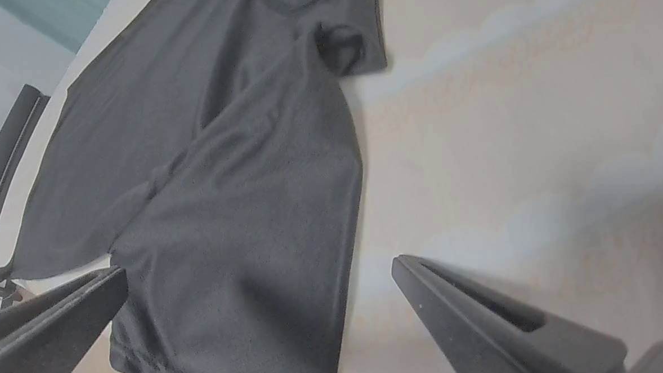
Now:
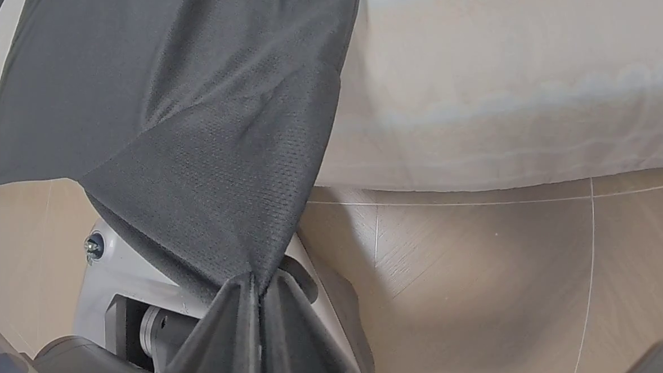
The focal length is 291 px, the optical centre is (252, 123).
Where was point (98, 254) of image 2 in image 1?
out of view
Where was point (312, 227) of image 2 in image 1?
out of view
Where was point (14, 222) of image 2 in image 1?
hidden
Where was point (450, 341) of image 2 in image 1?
out of view
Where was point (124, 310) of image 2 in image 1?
out of view
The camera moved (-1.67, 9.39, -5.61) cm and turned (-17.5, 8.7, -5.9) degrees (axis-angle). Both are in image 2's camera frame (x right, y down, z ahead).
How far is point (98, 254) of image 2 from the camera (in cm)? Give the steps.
Match in image 1: out of view, so can't triangulate
Depth: about 41.3 cm
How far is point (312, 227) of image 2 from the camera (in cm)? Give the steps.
Match in image 1: out of view, so can't triangulate
Depth: about 55.6 cm
